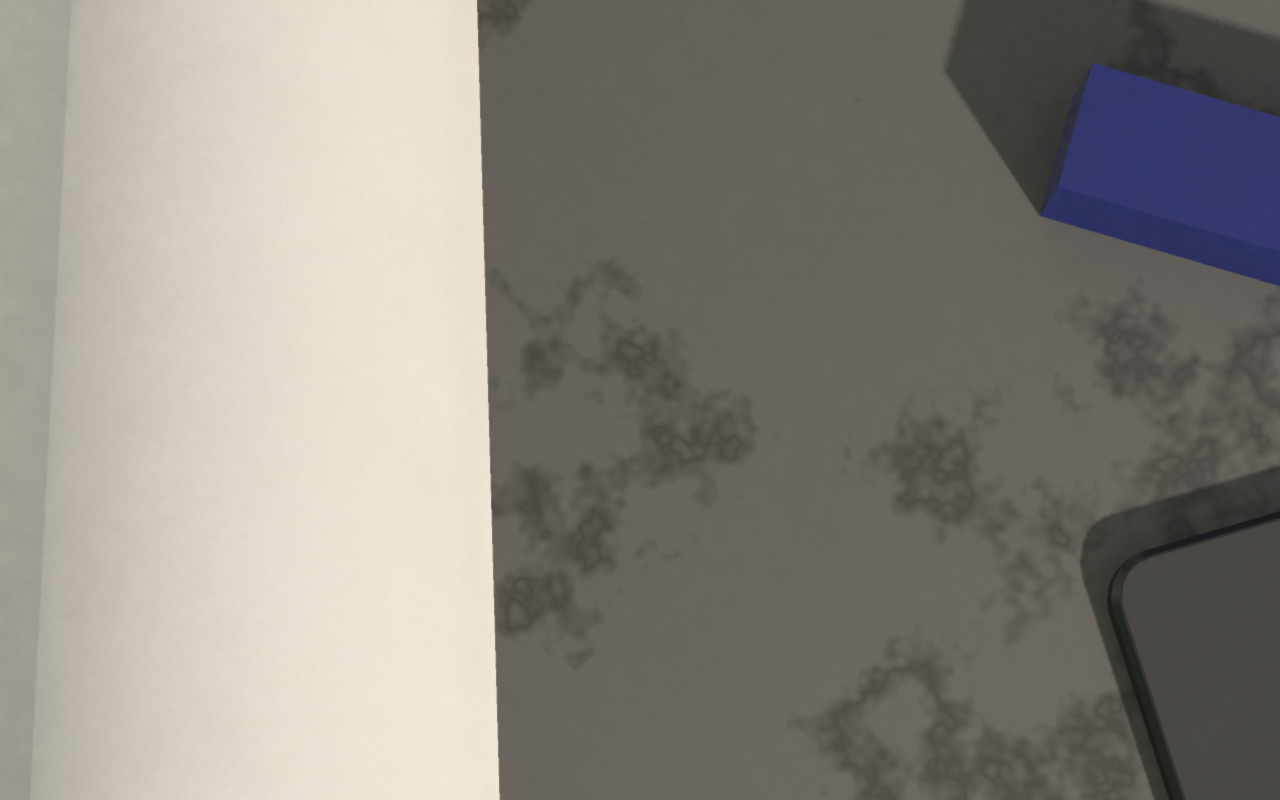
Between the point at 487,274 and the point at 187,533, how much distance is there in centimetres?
30.9

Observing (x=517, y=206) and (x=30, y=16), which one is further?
(x=517, y=206)

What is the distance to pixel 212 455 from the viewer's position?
303mm

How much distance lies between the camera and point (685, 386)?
23.62 inches

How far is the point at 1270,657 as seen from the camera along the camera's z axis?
58.3cm

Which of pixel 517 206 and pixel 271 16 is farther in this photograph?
pixel 517 206

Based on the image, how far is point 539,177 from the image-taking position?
608 millimetres

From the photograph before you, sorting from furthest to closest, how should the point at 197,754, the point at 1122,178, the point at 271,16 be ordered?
the point at 1122,178
the point at 271,16
the point at 197,754

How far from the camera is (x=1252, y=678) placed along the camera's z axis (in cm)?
58.2

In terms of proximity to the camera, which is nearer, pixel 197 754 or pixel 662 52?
pixel 197 754

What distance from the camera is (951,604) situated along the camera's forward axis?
0.592 metres

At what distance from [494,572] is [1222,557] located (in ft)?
0.515

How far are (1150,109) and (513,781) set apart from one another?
0.199 meters

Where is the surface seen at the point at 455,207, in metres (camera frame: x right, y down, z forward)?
(-0.023, -0.024, 0.346)

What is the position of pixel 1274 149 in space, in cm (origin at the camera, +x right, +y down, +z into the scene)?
(13.6, -5.4, 58.6)

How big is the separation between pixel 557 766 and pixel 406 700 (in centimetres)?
28.3

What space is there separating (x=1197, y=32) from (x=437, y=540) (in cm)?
34.9

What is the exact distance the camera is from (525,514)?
59.4cm

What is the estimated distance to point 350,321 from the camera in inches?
12.55

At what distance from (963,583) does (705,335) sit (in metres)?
0.078

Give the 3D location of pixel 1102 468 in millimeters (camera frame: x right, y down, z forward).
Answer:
(101, 15, 598)

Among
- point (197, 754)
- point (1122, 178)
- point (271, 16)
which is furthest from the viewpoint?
point (1122, 178)

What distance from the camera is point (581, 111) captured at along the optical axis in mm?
611
